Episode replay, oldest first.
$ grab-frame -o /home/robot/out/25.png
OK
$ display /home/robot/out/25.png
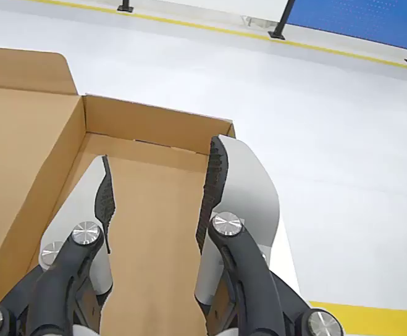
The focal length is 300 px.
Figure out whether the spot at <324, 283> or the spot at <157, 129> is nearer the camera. The spot at <157, 129>.
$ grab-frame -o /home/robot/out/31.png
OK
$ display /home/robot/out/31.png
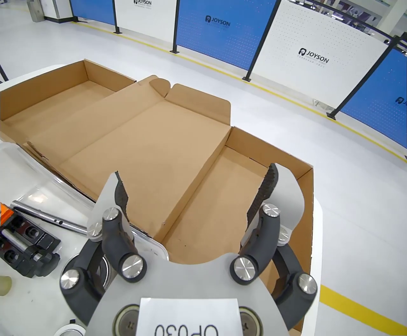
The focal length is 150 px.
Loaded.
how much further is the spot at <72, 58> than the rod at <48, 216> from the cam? 1.73 m.
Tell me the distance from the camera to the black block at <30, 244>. 0.21 m.
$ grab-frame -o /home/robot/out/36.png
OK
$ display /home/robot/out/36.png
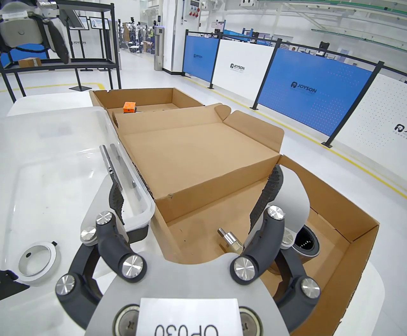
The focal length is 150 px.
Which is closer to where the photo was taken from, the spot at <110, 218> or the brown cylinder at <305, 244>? The spot at <110, 218>.
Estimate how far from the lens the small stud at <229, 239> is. 0.23 m.
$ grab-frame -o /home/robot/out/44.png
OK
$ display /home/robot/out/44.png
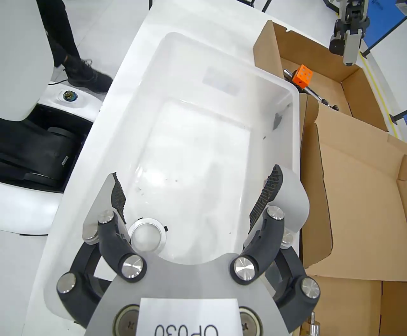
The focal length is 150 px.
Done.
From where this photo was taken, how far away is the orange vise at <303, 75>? 0.31 m.
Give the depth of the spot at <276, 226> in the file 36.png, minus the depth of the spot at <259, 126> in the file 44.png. -0.20 m.
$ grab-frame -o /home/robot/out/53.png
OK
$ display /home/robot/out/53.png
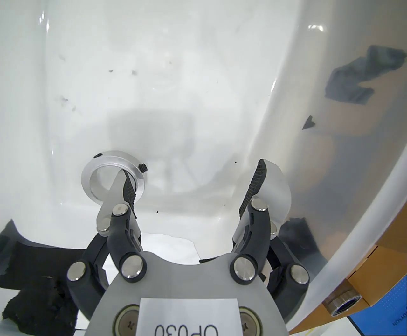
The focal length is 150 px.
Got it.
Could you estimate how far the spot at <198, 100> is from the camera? 0.12 m.
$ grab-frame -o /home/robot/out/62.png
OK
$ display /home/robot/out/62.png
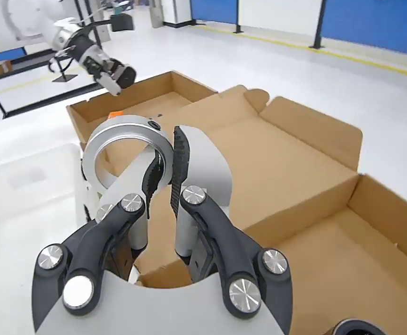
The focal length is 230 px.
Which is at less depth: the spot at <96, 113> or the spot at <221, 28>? The spot at <96, 113>.
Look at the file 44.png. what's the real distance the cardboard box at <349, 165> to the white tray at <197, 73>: 0.31 m.
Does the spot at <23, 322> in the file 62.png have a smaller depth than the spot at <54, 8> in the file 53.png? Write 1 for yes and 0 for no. 0
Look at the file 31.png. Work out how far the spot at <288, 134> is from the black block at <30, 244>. 2.03 m.
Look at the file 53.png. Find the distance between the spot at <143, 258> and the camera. 0.06 m.
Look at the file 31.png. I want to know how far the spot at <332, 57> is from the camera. 1.71 m.
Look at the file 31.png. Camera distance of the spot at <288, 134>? 1.70 m.
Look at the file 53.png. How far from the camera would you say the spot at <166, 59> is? 0.11 m.
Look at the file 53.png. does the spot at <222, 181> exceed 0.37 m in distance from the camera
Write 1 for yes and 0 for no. 0
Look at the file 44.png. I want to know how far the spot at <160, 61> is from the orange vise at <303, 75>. 0.31 m.
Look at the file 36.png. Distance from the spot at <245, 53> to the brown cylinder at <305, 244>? 3.44 m.
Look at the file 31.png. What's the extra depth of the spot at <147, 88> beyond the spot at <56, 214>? 0.16 m.
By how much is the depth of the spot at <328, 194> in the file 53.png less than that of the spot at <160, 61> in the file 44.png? 0.11 m.
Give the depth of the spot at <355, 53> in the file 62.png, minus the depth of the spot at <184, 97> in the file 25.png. 0.68 m.
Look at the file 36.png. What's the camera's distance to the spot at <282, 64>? 2.30 m.
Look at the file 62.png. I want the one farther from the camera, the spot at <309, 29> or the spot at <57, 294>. The spot at <309, 29>.
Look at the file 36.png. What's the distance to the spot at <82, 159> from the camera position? 0.34 m.
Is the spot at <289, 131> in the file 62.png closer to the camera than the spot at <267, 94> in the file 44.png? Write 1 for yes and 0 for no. 0
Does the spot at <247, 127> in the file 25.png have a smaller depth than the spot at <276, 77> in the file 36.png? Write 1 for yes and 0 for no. 1
